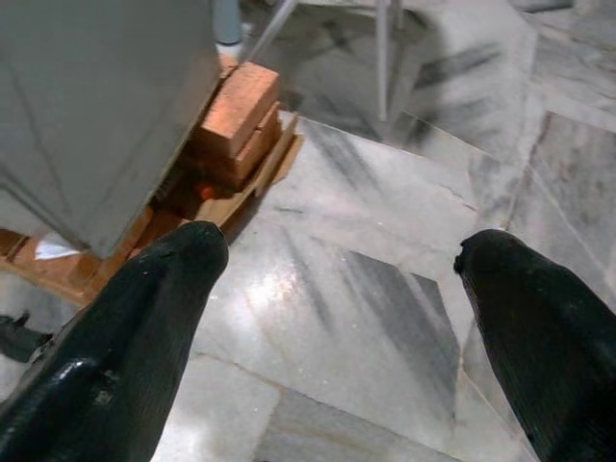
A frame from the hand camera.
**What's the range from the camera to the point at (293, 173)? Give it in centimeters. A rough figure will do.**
Roughly 95 cm.

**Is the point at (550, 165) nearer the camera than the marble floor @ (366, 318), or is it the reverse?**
The marble floor @ (366, 318), by the look of it.

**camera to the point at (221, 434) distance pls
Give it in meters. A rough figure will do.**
I'd say 0.70 m.

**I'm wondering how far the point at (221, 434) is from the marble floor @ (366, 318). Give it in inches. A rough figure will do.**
14 in or so.

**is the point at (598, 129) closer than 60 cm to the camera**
No.

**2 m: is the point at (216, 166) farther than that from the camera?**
No.

